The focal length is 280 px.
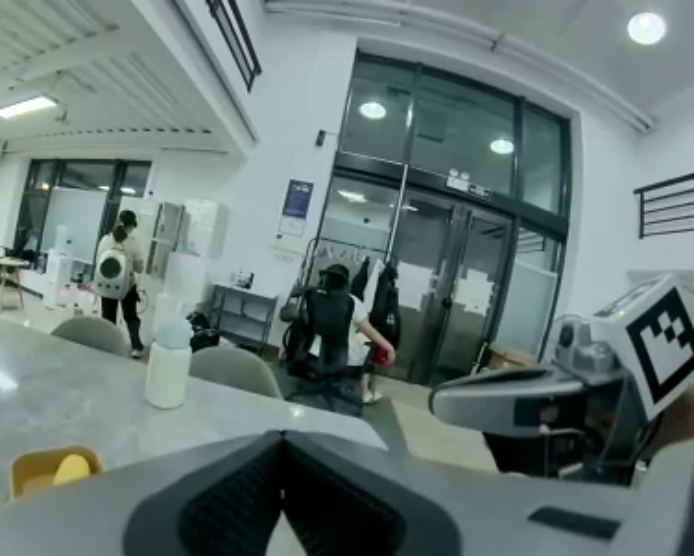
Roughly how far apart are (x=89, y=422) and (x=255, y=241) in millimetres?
2942

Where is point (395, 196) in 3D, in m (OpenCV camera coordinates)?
(0.632, -1.017, 3.538)

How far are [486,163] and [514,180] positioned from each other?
1.501ft

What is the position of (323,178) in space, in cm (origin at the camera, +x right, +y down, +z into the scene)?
(-24.3, -118.7, 324.2)

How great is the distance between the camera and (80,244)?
299.6 centimetres

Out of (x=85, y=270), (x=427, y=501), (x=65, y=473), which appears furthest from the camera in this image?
(x=85, y=270)

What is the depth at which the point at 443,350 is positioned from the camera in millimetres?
3512

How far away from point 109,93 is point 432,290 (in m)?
4.418

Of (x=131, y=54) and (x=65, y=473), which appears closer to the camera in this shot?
(x=65, y=473)

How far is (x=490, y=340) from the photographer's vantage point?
353.4 cm

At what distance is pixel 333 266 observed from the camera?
2136 mm

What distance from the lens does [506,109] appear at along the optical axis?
12.616 ft

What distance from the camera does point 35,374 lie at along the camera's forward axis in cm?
32.2

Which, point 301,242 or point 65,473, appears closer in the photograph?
point 65,473

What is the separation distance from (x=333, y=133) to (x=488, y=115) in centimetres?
240.0

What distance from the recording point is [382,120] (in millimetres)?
3604

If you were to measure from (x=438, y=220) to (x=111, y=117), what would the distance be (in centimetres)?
445.3

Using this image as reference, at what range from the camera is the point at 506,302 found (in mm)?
3616

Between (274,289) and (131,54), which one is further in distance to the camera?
(274,289)

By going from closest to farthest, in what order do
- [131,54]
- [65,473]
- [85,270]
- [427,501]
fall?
[427,501] < [65,473] < [131,54] < [85,270]

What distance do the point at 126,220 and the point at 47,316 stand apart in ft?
6.377

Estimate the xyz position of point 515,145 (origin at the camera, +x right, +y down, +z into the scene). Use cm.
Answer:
(252.6, -191.0, 379.5)

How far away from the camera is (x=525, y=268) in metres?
3.687
